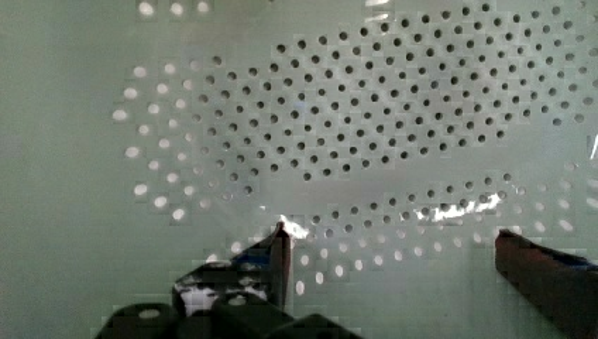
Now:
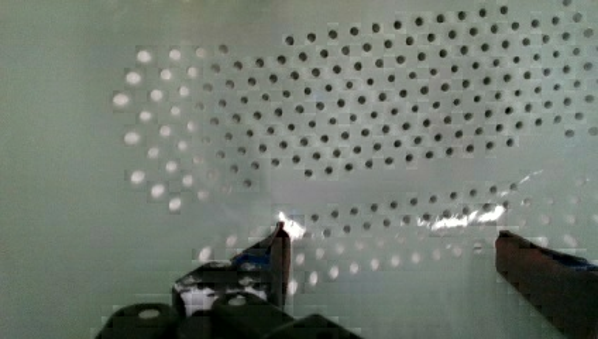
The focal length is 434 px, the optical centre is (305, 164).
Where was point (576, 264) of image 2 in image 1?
on the gripper
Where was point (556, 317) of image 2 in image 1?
on the gripper
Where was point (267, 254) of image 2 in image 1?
on the gripper
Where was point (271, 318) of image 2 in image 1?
on the gripper
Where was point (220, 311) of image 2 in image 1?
on the gripper
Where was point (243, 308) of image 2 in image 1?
on the gripper
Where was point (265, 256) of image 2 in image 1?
on the gripper
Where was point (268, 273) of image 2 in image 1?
on the gripper
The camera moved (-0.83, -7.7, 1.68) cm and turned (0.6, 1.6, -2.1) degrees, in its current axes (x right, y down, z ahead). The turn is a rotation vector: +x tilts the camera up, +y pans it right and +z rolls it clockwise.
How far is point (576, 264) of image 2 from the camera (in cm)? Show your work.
Match in image 1: it moves with the camera, so can't triangulate
Depth ≈ 12.9 cm
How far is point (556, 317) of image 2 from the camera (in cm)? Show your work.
Match in image 1: it moves with the camera, so can't triangulate
Depth ≈ 13.2 cm
